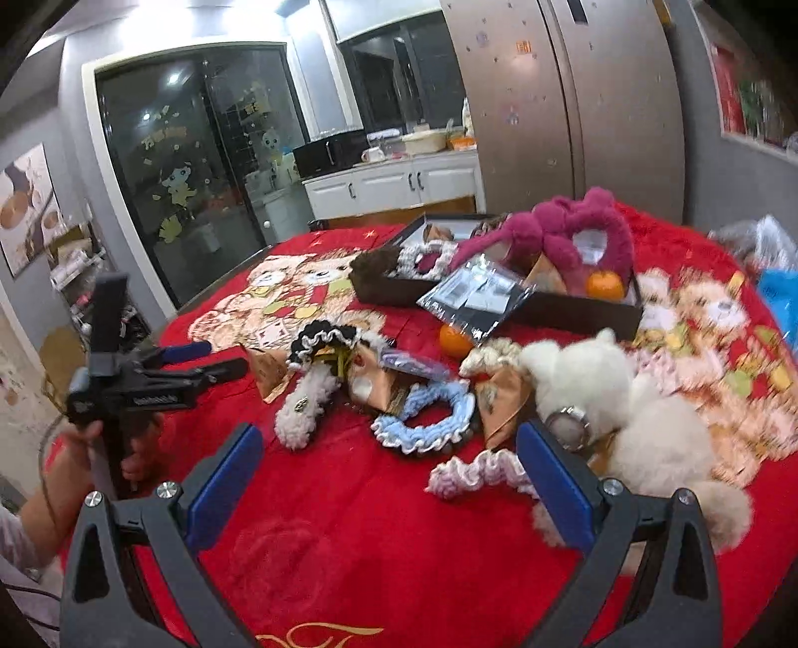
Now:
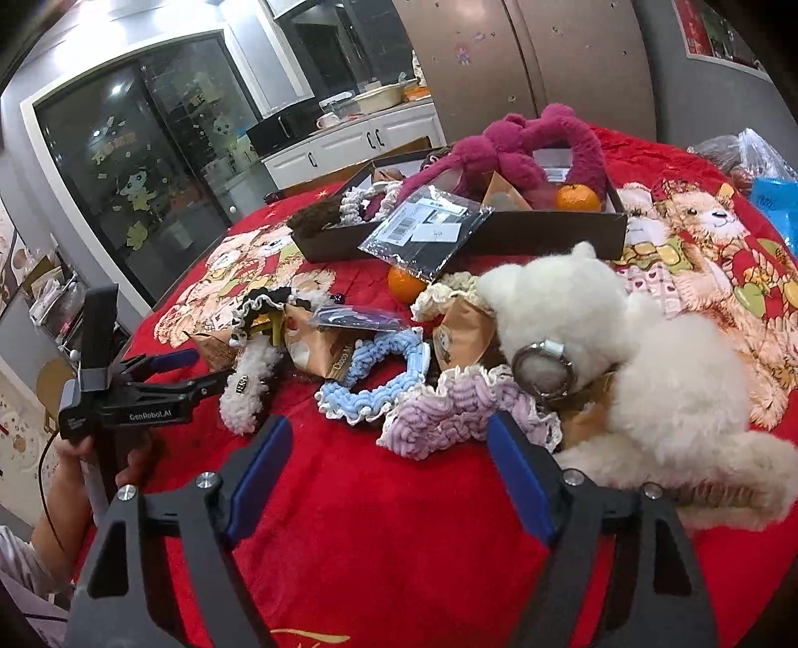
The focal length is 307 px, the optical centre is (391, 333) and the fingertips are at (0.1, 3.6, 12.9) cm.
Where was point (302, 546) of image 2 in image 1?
[344, 553]
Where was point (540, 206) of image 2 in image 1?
[574, 287]
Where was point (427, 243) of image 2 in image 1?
[479, 311]
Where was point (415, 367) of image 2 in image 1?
[461, 413]
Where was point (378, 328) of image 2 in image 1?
[433, 376]
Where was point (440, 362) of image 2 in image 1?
[482, 412]
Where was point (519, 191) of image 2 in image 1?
[558, 271]
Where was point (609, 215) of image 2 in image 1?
[629, 306]
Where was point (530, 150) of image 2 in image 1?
[571, 234]
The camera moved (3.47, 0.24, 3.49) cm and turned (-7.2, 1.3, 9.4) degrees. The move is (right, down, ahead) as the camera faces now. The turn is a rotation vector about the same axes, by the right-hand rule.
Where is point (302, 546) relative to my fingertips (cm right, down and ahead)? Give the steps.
Same point in image 1: (344, 553)
Lens distortion: too large to triangulate
Depth by eye ≈ 12.4 cm
Right of the camera ≈ -4.5 cm
Down from the camera ≈ 10.9 cm
Offset = (right, down, depth) - fingertips = (-4.5, 10.9, 12.4) - (0.1, 3.6, 12.9) = (-4.6, 7.3, -0.5) cm
Would closing now pinch that exact spot? no
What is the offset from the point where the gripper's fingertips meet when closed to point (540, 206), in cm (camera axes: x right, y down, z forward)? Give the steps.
Same point in image 1: (574, 287)
Lens distortion: too large to triangulate
Depth by eye ≈ 24.0 cm
Right of the camera ≈ 13.7 cm
Down from the camera ≈ -11.7 cm
Offset = (right, down, depth) - fingertips = (13.7, -11.7, 24.0) - (0.1, 3.6, 12.9) = (13.6, -15.3, 11.1) cm
Would closing now pinch that exact spot? no
